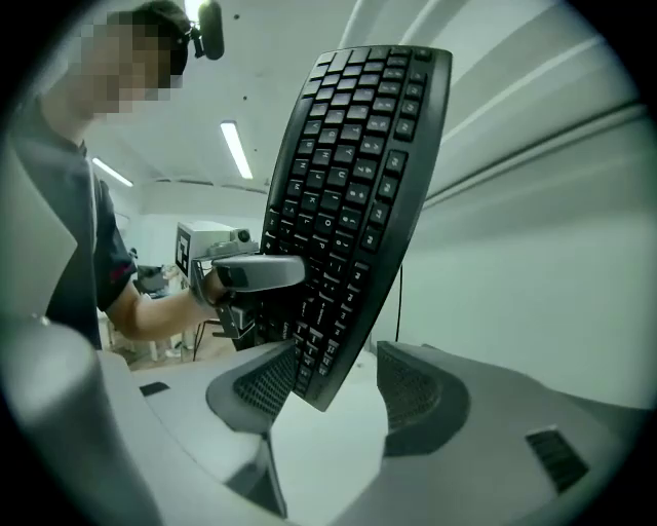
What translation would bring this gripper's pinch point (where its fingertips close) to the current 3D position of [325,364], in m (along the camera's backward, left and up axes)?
(-0.042, -0.003, -0.051)

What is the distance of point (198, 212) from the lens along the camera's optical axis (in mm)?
2799

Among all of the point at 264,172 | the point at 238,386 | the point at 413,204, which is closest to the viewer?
the point at 238,386

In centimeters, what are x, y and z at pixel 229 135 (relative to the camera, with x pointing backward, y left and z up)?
(-132.6, 118.4, 154.5)

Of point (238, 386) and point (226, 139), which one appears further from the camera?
point (226, 139)

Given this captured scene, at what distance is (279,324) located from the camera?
0.523ft

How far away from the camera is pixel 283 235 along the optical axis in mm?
147

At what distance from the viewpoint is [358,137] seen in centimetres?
11.4

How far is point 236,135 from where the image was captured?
1.339m

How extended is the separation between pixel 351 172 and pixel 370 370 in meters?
0.863

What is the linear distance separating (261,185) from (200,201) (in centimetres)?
151.9

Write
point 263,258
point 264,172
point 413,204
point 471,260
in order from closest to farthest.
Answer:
point 413,204 → point 263,258 → point 471,260 → point 264,172

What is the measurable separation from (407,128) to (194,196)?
4.448 meters

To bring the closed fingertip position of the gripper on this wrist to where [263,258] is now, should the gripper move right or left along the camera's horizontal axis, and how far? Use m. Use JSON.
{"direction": "left", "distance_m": 0.053}

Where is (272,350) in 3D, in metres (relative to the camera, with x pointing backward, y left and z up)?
(-0.069, 0.028, -0.042)

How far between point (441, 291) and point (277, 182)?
0.883 metres

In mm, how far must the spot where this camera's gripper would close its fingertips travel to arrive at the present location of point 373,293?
57

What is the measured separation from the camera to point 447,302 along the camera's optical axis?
66.5cm

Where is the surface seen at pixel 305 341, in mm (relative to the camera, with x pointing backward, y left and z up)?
(-152, 25, -79)

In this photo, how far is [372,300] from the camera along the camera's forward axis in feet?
0.420

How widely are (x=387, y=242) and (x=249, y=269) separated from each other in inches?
4.84

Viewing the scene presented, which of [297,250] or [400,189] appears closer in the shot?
[400,189]

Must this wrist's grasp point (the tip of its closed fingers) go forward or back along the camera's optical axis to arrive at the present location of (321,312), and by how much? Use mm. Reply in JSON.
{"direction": "forward", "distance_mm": 36}

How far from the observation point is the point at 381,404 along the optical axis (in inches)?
18.58

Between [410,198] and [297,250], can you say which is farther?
[297,250]

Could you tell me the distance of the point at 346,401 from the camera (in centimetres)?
49.9

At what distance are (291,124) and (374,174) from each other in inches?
4.24
